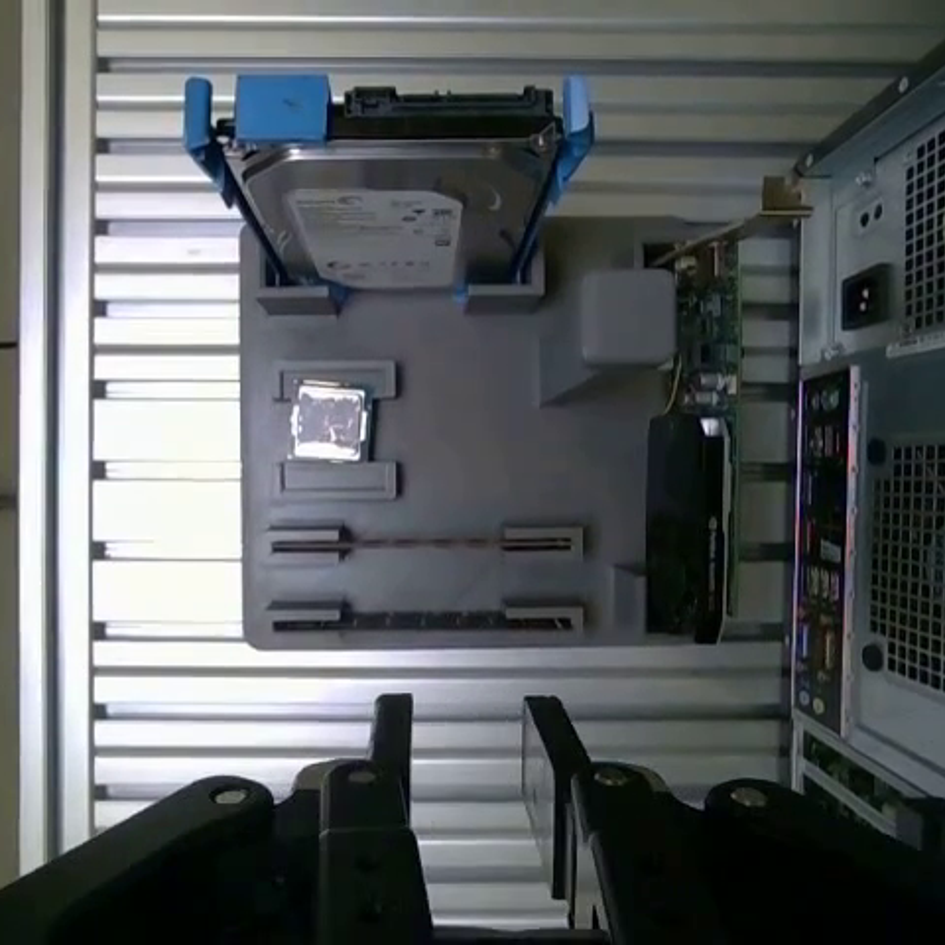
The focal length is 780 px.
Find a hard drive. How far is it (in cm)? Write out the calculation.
Position in the image: (380, 188)
Edges: (214, 181), (565, 184)
Apparent span = √((565 − 214)² + (184 − 181)²) = 351 px
Real span ≈ 11.1 cm
Distance from the camera = focal length × real span / apparent span = 780 × 11.1 / 351 = 24.7 cm
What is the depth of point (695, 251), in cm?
30.9
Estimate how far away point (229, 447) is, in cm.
37.8
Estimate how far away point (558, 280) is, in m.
0.370
